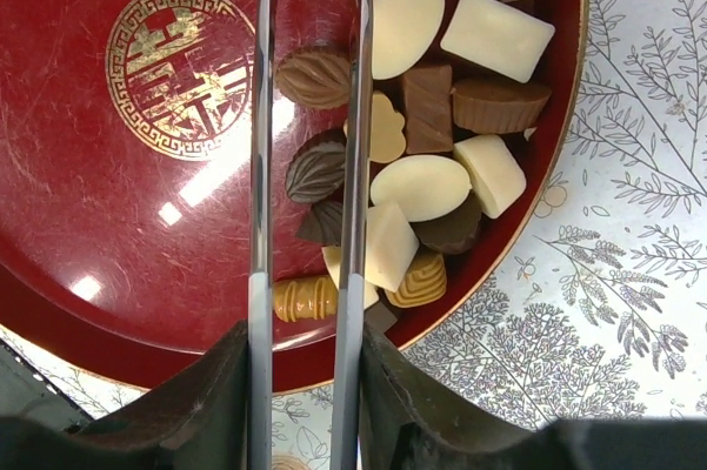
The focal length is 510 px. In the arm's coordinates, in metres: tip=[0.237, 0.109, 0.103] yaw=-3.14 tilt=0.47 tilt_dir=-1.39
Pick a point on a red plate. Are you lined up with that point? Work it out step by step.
Red plate: at (48, 161)
Going straight down, the gripper lands at: (321, 245)
Error right in the image ≈ -0.129 m
Error up in the image ≈ 0.027 m
Image right, in the arm's axes = (cos(yaw), sin(yaw)) = (cos(-3.14), sin(-3.14)) = (-1.000, -0.002)
Image up, in the arm's axes = (-sin(yaw), cos(yaw)) = (0.002, -1.000)
Move = error right × image right + error up × image up = -0.129 × (-1.000, -0.002) + 0.027 × (0.002, -1.000) = (0.129, -0.027) m
Goal = tip + move = (0.237, 0.109) + (0.129, -0.027) = (0.366, 0.082) m
Distance to move = √(0.129² + (-0.027)²) = 0.132 m
Lined up (within 0.02 m)? 0.132 ≥ 0.02, so no
